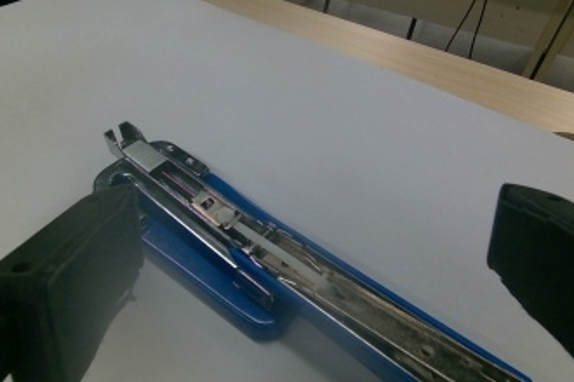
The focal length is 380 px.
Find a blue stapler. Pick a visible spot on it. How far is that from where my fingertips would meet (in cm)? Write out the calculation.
Where the fingertips would meet: pixel (309, 195), depth: about 11.2 cm
Blue stapler: pixel (268, 278), depth: about 14.9 cm
Ahead = object depth - fingertip depth = 14.9 - 11.2 = 3.7 cm
Right of the fingertips: about -1.3 cm
Down from the fingertips: about 3.5 cm
Distance = sqrt(ahead^2 + right^2 + down^2) = sqrt(3.7^2 + (-1.3)^2 + 3.5^2) = 5.3 cm
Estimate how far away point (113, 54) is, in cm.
33.6
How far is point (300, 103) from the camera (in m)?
0.281
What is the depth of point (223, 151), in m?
0.245
